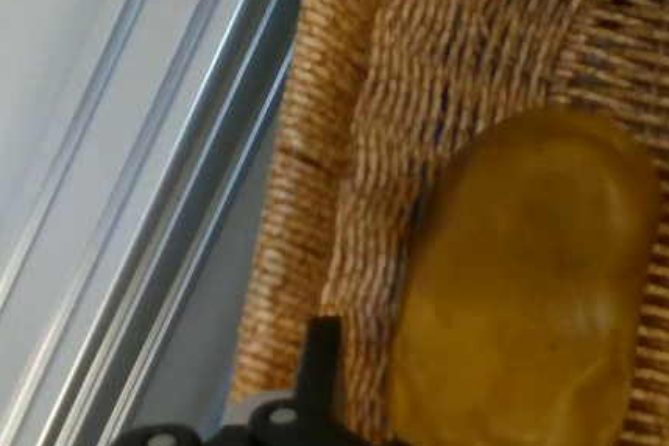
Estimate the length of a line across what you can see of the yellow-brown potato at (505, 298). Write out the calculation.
True size ~ 5.3 cm
Endpoints: (405, 282), (638, 321)
Size in pixels = sqrt((638 - 405)**2 + (321 - 282)**2) = 236 px
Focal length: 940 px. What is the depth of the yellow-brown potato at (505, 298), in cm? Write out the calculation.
Depth = focal length * true size / size in pixels = 940 * 5.3 / 236 = 21.1 cm
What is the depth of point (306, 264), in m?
0.22
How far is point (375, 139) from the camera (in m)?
0.24
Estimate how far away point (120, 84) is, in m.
0.35
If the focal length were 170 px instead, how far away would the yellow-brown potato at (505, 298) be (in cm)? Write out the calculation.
Depth = focal length * true size / size in pixels = 170 * 5.3 / 236 = 3.8 cm
